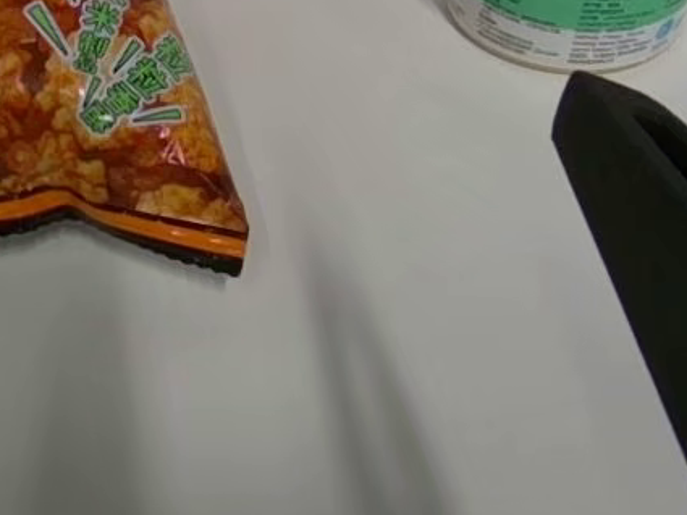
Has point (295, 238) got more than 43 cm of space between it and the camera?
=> no
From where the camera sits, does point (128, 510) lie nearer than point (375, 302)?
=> yes
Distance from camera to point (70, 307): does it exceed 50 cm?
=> no
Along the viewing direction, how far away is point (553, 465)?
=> Around 21.0 cm.
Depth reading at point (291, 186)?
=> 25.2 cm from the camera.
